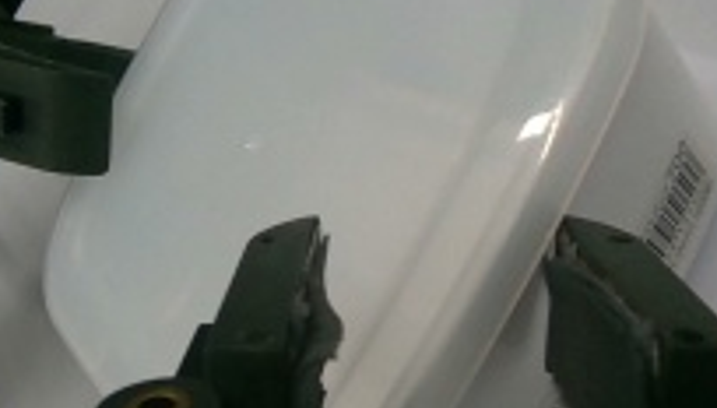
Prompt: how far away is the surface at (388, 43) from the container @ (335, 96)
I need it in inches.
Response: 0.5

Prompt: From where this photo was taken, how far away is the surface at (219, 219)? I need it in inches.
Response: 5.8

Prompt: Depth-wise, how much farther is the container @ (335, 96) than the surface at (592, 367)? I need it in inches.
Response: 2.3

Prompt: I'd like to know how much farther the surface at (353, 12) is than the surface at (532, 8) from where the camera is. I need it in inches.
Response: 1.0

